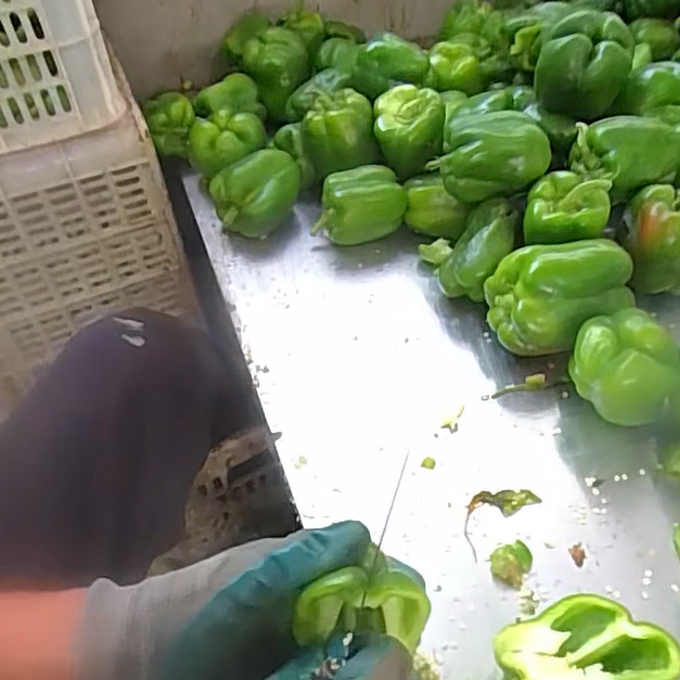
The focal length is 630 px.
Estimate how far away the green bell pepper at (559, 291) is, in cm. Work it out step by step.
Edge pixels: (484, 297), (634, 297)
Physical size ≈ 13.6 cm
Apparent size = 634 − 484 = 150 px
Depth = focal length × physical size ÷ apparent size = 630 × 13.6 ÷ 150 = 57.1 cm
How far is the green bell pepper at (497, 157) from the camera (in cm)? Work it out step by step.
Edge pixels: (427, 165), (550, 165)
Physical size ≈ 12.4 cm
Apparent size = 550 − 427 = 123 px
Depth = focal length × physical size ÷ apparent size = 630 × 12.4 ÷ 123 = 63.5 cm
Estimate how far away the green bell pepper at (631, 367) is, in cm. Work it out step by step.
Edge pixels: (628, 308), (627, 426)
Physical size ≈ 9.7 cm
Apparent size = √((628 − 627)² + (426 − 308)²) = 118 px
Depth = focal length × physical size ÷ apparent size = 630 × 9.7 ÷ 118 = 51.8 cm
